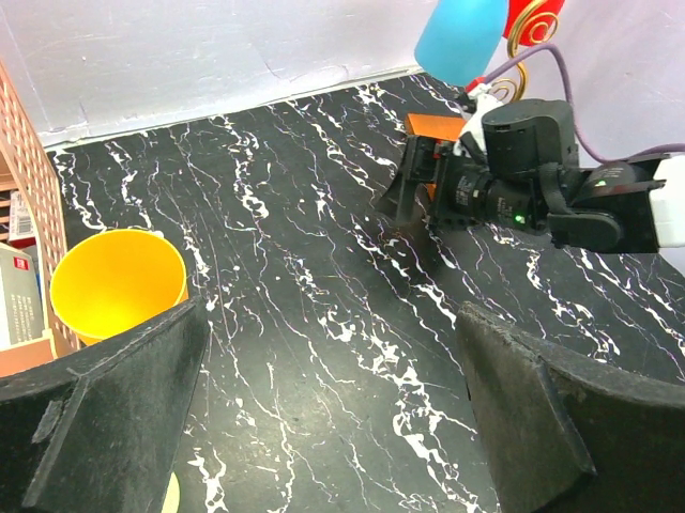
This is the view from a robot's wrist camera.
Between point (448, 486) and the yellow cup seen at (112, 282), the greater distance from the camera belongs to point (448, 486).
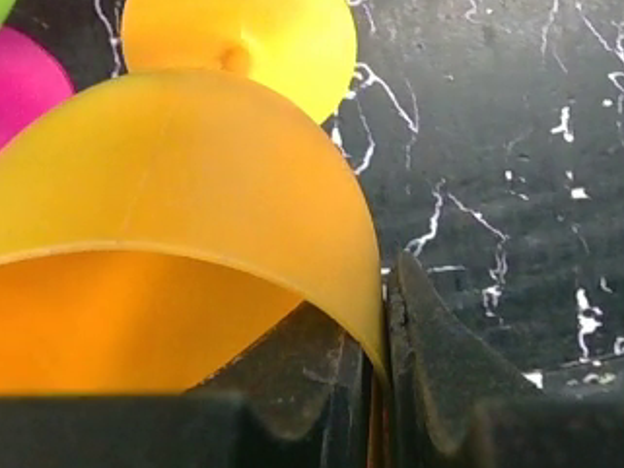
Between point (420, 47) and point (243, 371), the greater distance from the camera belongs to point (420, 47).
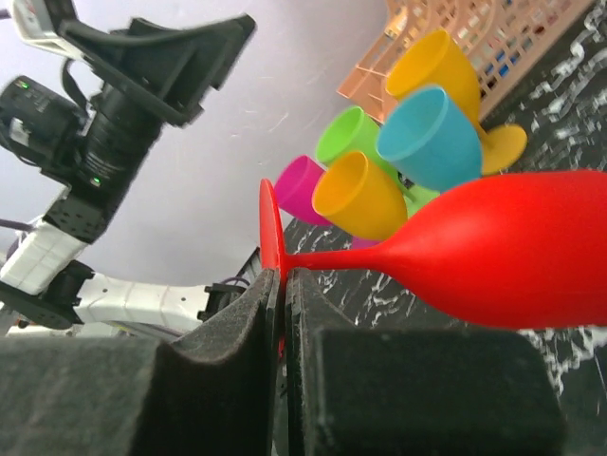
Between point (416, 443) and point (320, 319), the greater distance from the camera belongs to point (320, 319).
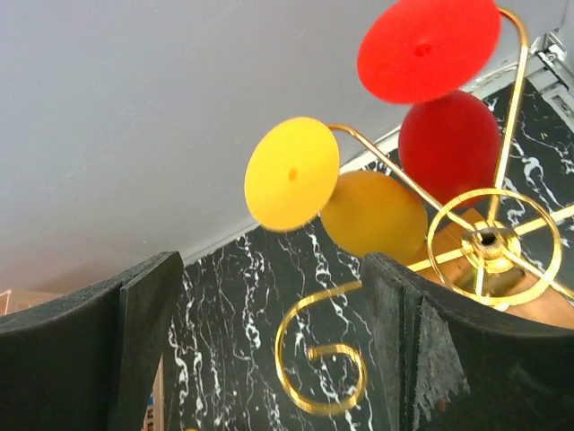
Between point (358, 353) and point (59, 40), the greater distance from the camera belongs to point (358, 353).
